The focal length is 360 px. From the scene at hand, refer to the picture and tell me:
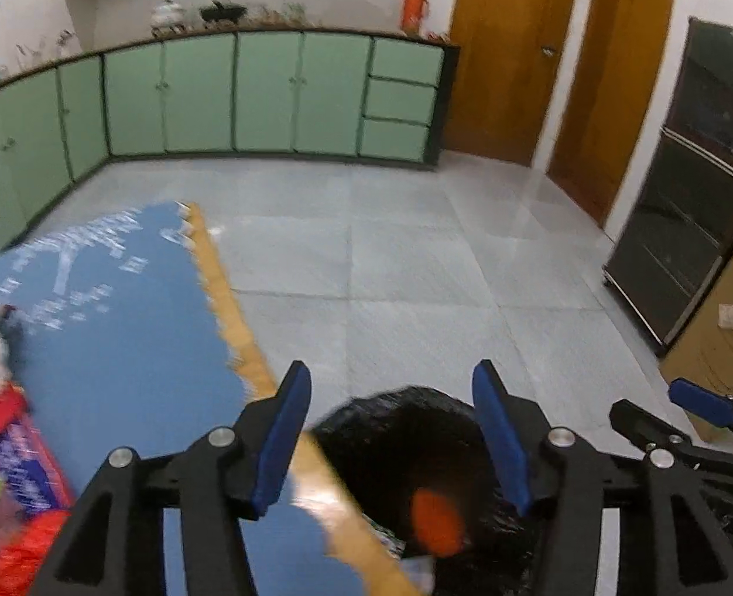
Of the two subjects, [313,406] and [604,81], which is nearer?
[313,406]

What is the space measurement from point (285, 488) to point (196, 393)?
0.286ft

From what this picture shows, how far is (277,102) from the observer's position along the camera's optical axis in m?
1.68

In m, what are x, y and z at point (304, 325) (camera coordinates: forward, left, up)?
(0.977, 0.171, -0.075)

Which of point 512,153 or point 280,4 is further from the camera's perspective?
point 512,153

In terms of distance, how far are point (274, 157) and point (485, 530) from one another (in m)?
1.98

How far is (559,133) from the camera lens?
212.6 cm

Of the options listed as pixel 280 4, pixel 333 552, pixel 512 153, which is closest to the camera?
pixel 333 552

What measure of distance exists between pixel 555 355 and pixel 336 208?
1.04 metres

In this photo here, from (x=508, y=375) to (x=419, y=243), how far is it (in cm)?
64.7

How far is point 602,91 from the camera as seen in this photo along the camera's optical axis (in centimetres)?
175.6

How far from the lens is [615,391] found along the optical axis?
870mm

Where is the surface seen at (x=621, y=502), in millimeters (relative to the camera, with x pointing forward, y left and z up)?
(60, -59, -50)

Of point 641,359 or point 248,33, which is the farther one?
point 248,33

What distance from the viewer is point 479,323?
1.05 meters

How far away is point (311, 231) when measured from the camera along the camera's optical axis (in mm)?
1340

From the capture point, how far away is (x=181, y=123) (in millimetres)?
1705

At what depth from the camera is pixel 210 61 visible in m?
1.49

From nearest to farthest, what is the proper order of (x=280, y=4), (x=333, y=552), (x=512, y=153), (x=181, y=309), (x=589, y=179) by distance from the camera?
(x=333, y=552) → (x=181, y=309) → (x=280, y=4) → (x=589, y=179) → (x=512, y=153)

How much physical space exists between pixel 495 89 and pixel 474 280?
1.71 metres

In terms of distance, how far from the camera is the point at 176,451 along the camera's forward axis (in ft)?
0.59

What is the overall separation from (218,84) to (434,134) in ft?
4.07

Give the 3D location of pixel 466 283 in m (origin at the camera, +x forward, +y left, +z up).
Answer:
(1.201, -0.341, 0.050)
